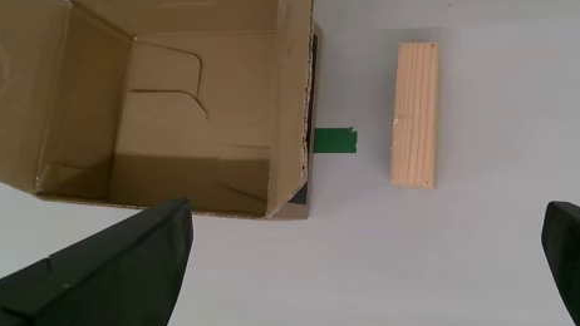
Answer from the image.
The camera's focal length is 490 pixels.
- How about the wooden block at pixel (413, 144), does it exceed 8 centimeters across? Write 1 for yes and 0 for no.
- 0
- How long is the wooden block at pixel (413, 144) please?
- approximately 12.4 centimeters
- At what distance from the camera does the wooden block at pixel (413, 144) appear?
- approximately 41.2 centimeters
